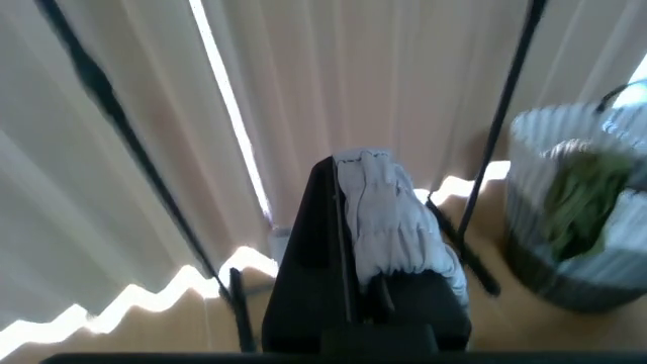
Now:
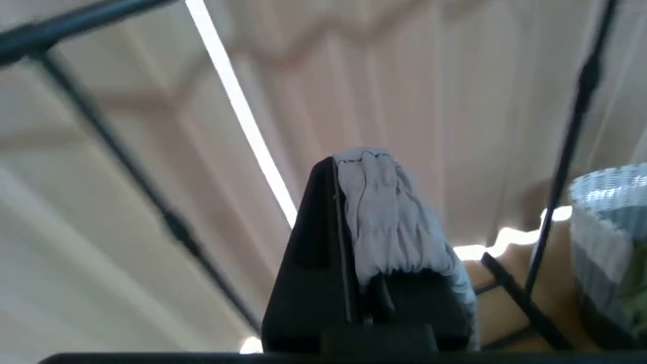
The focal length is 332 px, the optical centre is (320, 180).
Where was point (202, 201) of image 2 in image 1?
[135, 86]
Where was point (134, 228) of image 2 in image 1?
[51, 105]
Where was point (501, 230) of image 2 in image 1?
[446, 178]
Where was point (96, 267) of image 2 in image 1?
[0, 154]
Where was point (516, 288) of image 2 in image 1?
[451, 231]
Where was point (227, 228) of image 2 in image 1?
[164, 127]
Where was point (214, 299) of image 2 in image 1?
[146, 216]
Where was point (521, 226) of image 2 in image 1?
[463, 175]
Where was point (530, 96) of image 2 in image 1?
[483, 30]
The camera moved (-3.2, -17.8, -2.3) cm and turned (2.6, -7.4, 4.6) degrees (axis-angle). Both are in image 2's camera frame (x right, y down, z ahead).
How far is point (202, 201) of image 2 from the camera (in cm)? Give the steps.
Same point in image 1: (135, 86)
Lens distortion: small
Corrected for the turn = (135, 86) rotated by (-2.6, 7.4, -4.6) degrees = (184, 120)
Disparity in y = 120 − 201 = -81 px
Pixels from centre = 120 − 180 = -60 px
Depth = (focal length × move down − pixels from centre × move ahead) / disparity = (332 × (-17.8) − (-60) × (-2.3)) / (-81) = (-5909.6 − 138) / (-81) = -6047.6 / (-81) = 74.7 cm
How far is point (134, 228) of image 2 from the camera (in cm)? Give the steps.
Same point in image 1: (51, 105)
Lens distortion: small
Corrected for the turn = (51, 105) rotated by (-2.6, 7.4, -4.6) degrees = (113, 145)
Disparity in y = 145 − 228 = -83 px
Pixels from centre = 145 − 180 = -35 px
Depth = (focal length × move down − pixels from centre × move ahead) / disparity = (332 × (-17.8) − (-35) × (-2.3)) / (-83) = (-5909.6 − 80.5) / (-83) = -5990.1 / (-83) = 72.2 cm
